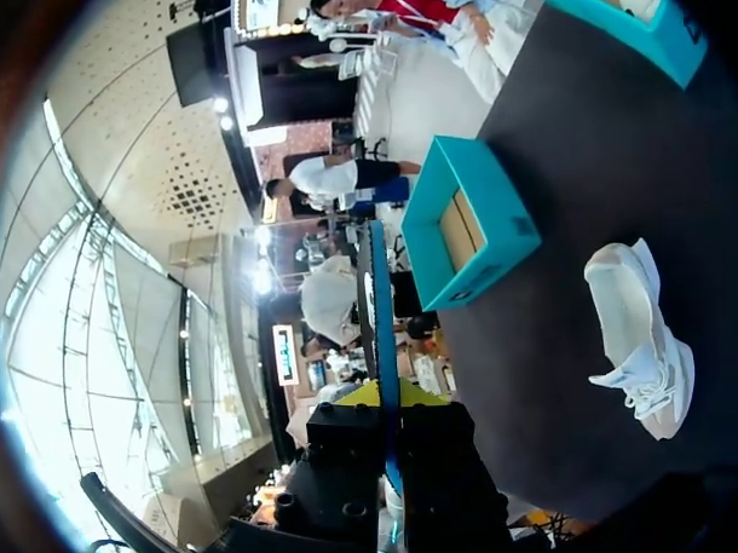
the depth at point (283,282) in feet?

23.1

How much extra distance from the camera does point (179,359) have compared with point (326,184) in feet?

7.4

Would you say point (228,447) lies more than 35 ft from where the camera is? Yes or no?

no

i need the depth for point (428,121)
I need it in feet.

7.6

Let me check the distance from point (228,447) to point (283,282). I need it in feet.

15.8

